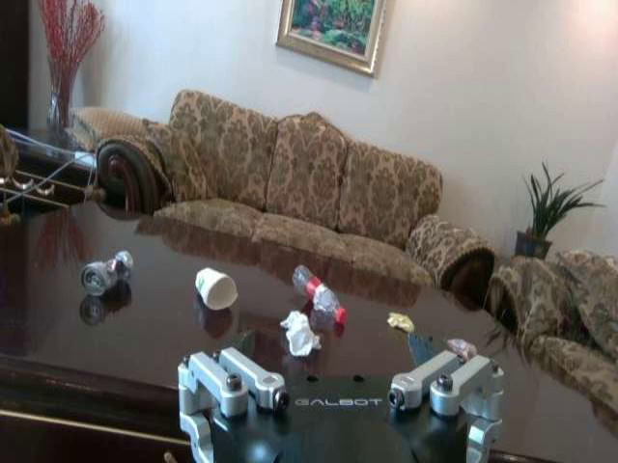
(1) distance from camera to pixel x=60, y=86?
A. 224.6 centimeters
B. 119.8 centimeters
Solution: A. 224.6 centimeters
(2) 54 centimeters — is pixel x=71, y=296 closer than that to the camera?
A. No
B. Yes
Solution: A. No
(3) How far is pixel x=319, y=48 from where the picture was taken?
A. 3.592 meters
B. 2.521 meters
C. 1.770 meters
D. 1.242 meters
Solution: B. 2.521 meters
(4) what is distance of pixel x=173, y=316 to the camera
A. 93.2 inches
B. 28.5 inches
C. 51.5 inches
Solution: B. 28.5 inches
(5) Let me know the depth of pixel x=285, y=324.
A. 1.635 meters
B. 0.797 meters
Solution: B. 0.797 meters
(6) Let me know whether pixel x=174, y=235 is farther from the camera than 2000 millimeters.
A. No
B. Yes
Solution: A. No
